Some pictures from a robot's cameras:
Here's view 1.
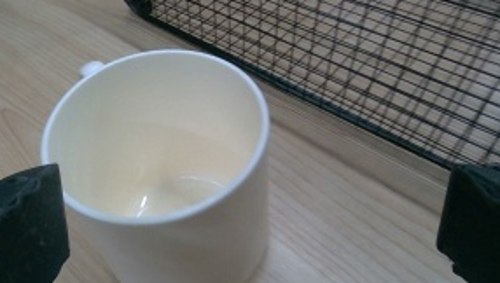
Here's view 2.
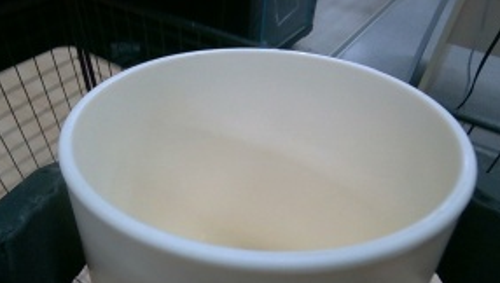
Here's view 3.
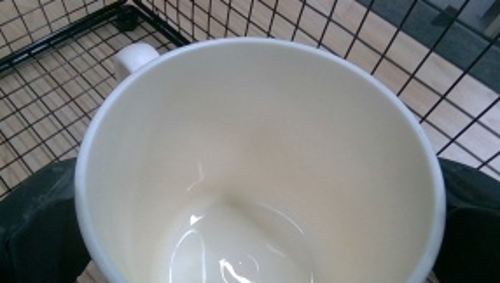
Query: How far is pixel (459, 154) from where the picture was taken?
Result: 22.4 centimeters
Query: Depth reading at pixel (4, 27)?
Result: 22.9 centimeters
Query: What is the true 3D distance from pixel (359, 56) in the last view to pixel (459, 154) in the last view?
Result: 8.5 centimeters
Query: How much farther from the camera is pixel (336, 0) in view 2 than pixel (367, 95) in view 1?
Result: 211.8 centimeters
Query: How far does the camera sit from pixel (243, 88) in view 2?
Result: 11.0 centimeters
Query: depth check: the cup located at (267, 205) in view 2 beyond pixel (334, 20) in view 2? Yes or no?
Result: no
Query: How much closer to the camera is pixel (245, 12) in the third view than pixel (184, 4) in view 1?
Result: 7.6 centimeters
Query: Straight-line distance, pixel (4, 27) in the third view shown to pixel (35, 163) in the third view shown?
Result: 10.7 centimeters
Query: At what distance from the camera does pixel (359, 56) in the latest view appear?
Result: 25.7 centimeters
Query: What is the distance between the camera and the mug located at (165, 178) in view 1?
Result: 21.3 centimeters
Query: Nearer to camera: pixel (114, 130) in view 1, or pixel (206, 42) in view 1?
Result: pixel (114, 130) in view 1
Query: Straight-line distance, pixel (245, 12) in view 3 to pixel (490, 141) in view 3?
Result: 17.2 centimeters
